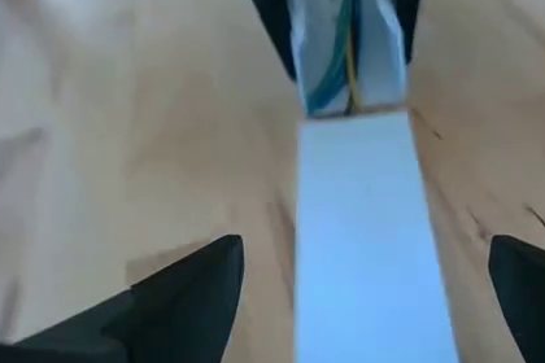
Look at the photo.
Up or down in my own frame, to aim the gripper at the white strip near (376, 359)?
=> down
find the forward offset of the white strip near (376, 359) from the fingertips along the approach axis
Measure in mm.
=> 7
